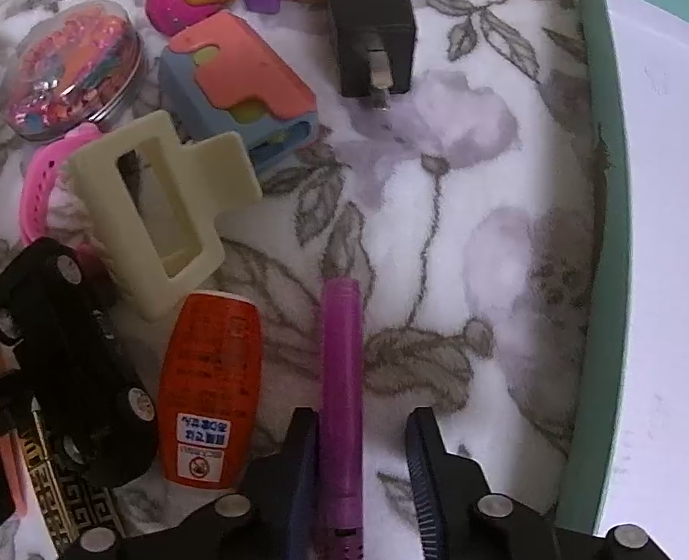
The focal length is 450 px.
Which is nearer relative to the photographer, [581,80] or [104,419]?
[104,419]

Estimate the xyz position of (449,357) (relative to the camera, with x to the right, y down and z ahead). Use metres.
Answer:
(0.030, 0.022, 0.126)

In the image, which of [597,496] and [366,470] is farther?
[366,470]

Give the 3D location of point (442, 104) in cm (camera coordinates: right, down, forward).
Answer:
(3.5, -6.4, 15.3)

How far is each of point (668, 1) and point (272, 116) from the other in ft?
0.67

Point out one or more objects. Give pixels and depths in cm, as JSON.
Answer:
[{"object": "purple tube", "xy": [341, 425], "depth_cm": 10.9}, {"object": "black toy car", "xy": [76, 365], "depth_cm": 10.5}, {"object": "orange bottle", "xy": [207, 380], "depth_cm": 10.8}, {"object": "black charger", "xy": [369, 18], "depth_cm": 12.3}]

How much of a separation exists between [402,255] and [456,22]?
11.3 cm

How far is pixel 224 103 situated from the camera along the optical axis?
13.6cm

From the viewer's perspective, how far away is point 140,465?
0.11m

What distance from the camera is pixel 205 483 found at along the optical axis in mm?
101

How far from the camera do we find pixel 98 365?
10.7cm

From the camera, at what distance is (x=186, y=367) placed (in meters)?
0.11

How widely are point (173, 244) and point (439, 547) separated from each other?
0.341ft

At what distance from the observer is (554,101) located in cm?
15.4

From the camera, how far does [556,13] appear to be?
0.17m

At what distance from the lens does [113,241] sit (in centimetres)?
10.1

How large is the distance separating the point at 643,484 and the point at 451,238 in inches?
4.00

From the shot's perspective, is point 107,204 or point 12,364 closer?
point 107,204
